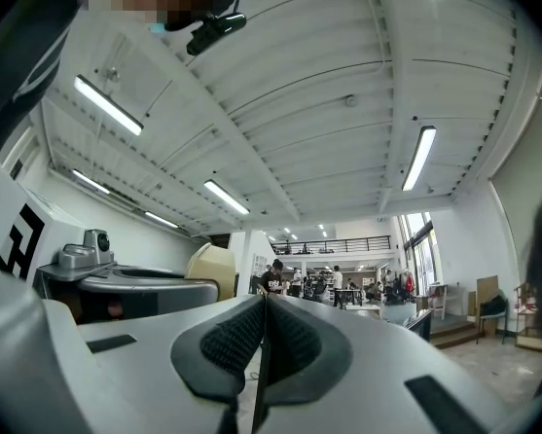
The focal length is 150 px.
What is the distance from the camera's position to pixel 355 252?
533.6 cm

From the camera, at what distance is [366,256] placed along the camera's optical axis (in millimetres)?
5141

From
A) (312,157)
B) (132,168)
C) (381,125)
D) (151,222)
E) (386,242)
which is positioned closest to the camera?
(381,125)

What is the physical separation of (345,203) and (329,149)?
70.13 inches

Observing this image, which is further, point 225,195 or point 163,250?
point 163,250

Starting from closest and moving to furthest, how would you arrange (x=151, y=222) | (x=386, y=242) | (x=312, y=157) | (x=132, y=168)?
(x=312, y=157) → (x=132, y=168) → (x=151, y=222) → (x=386, y=242)

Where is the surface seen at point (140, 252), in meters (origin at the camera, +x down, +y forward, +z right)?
(1.214, 3.954, -4.473)

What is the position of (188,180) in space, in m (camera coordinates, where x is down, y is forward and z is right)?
(-0.857, 3.092, -1.917)

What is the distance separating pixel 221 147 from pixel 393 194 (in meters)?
3.72

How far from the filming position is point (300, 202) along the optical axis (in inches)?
142.20

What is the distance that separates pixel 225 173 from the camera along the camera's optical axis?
282.8 cm

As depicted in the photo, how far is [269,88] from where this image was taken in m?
1.39

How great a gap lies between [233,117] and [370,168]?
2.40 meters

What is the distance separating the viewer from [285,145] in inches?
84.04

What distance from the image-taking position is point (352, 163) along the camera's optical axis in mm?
2287

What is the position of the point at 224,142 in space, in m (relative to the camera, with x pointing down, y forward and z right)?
(-1.190, 2.138, -0.736)

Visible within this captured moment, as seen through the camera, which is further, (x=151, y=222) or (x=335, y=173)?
(x=151, y=222)

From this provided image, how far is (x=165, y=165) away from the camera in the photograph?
264.5cm

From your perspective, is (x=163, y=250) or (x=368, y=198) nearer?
(x=368, y=198)

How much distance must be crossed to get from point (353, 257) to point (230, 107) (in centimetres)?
610.3

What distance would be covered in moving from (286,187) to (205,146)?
69.23 inches

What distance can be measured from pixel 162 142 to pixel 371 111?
327.2 centimetres

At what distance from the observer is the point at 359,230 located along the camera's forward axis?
5.51 meters
